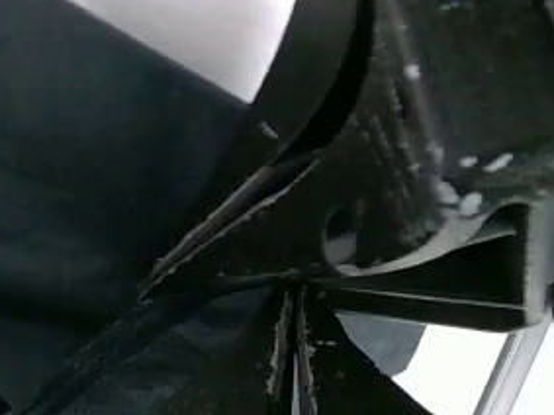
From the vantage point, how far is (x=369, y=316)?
0.479 ft

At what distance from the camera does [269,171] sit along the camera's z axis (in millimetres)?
111

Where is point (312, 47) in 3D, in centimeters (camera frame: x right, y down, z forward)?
(0.4, -2.1, 9.9)

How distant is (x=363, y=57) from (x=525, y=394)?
19.7cm

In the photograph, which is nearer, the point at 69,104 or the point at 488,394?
the point at 69,104

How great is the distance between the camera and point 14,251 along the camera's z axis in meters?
0.149

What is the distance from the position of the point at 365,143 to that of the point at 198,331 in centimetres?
6.1

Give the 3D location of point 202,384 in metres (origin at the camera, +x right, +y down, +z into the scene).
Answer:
(-0.009, 0.021, 0.093)

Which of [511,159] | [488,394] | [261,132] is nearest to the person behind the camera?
[511,159]

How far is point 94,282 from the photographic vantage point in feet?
0.515

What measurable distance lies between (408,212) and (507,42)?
0.079 feet

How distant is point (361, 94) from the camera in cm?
8.7

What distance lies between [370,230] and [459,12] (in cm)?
3.3

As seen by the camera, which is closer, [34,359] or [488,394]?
[34,359]

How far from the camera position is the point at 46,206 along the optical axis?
0.153 metres

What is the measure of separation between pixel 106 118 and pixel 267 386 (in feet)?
0.286

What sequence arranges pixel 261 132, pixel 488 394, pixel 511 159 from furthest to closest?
pixel 488 394
pixel 261 132
pixel 511 159

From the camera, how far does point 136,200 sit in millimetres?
163

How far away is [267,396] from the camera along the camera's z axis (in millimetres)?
88

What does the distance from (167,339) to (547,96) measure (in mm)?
94

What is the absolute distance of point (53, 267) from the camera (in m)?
0.153

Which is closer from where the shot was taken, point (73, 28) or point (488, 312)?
point (488, 312)

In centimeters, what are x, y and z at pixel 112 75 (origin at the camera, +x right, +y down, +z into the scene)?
(-3.5, -2.8, 16.0)
